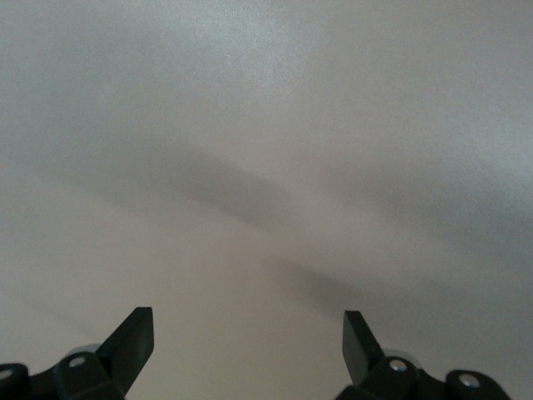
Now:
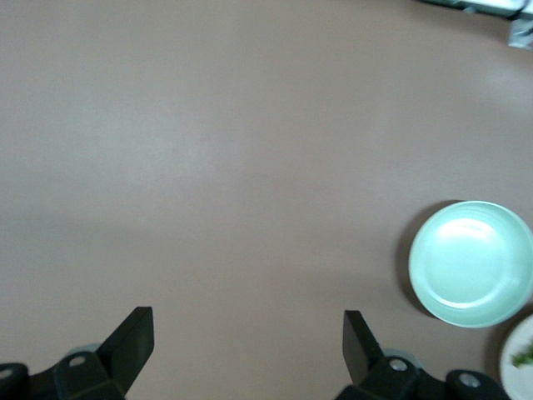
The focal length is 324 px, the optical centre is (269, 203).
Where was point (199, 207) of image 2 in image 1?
[214, 88]
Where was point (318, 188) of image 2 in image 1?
[494, 106]
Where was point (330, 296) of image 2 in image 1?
[428, 330]
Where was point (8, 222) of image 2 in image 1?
out of view
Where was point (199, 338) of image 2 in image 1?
[176, 320]
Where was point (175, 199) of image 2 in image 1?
[169, 61]
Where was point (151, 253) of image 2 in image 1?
[114, 160]
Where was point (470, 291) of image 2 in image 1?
out of view
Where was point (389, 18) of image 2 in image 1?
out of view
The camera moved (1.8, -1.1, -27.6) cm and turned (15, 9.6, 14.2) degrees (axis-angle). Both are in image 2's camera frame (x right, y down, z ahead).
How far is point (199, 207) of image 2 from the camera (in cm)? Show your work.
Same point in image 1: (214, 88)
Lens distortion: small
Without the rotation = (214, 88) rotated by (-15, -9.6, -14.2) degrees = (144, 197)
Disparity in x = 144 - 199 = -55 px
Pixels from centre = 144 - 269 = -125 px
Depth = (focal length · move right - pixels from centre · move ahead) / disparity = (324 · 1.8 - (-125) · (-27.6)) / (-55) = (583.2 - 3450) / (-55) = -2866.8 / (-55) = 52.1 cm
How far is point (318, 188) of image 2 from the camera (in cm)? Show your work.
Same point in image 1: (494, 106)
Lens distortion: small
Without the rotation = (494, 106) rotated by (-15, -9.6, -14.2) degrees = (396, 159)
Disparity in x = 396 - 318 = 78 px
Pixels from centre = 396 - 269 = 127 px
Depth = (focal length · move right - pixels from centre · move ahead) / disparity = (324 · 1.8 - 127 · (-27.6)) / 78 = (583.2 - (-3505.2)) / 78 = 4088.4 / 78 = 52.4 cm
